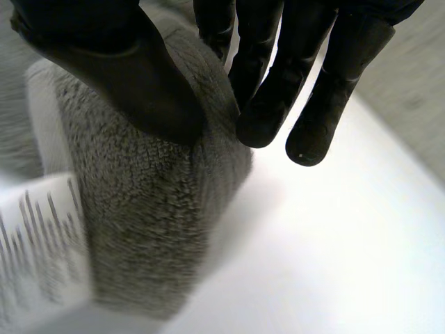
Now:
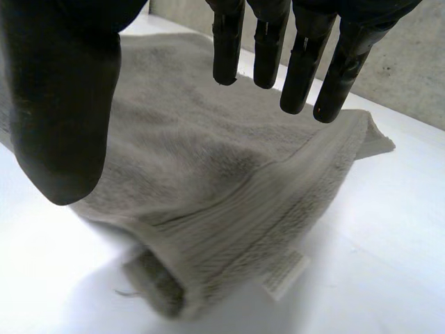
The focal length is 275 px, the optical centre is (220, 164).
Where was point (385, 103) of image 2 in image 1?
[397, 134]
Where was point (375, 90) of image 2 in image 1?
[393, 118]
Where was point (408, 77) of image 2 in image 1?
[430, 118]
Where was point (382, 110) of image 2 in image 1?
[391, 140]
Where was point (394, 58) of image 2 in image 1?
[427, 93]
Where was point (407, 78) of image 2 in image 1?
[429, 119]
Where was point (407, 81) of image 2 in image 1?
[427, 122]
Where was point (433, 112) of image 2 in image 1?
[437, 162]
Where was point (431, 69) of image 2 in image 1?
out of view
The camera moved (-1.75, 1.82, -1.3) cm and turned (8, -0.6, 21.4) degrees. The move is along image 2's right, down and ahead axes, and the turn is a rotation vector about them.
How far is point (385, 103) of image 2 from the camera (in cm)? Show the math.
Same point in image 1: (397, 134)
Lens distortion: small
Without the rotation = (397, 134) rotated by (-8, 0.6, -21.4) degrees = (381, 110)
Disparity in y = 110 - 103 = 7 px, too small to triangulate
Estimated depth ≈ 63.2 cm
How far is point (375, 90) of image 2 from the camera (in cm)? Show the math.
Same point in image 1: (393, 118)
Lens distortion: small
Without the rotation = (393, 118) rotated by (-8, 0.6, -21.4) degrees = (371, 97)
Disparity in y = 97 - 90 = 7 px, too small to triangulate
Estimated depth ≈ 63.7 cm
